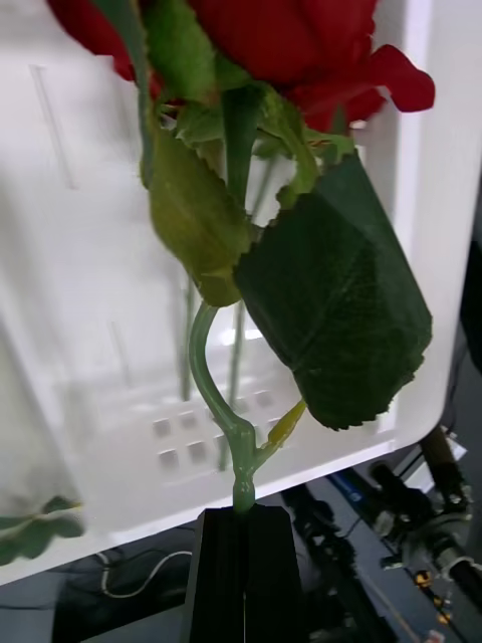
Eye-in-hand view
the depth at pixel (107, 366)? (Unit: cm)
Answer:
Roughly 34.3 cm.
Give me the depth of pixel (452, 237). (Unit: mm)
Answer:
Roughly 341 mm.
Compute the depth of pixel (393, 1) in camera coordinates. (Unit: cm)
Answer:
Roughly 21.1 cm.
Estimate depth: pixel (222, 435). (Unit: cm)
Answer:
Roughly 35.1 cm.
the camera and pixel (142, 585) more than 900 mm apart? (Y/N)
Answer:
Y.
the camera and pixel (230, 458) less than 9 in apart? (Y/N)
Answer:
N.
